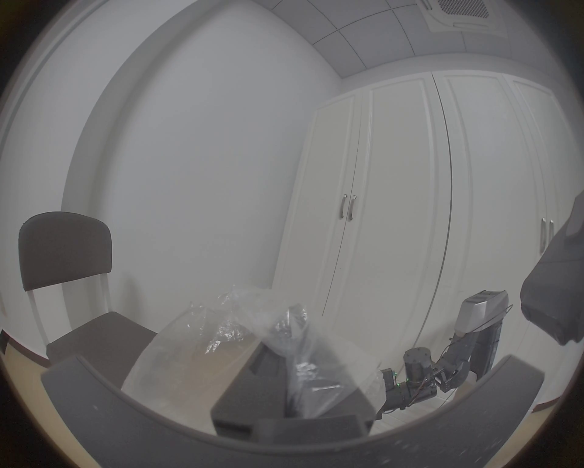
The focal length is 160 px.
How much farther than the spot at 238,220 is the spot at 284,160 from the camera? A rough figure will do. 6 inches
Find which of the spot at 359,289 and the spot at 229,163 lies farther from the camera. The spot at 229,163
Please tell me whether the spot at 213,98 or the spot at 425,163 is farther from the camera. The spot at 213,98
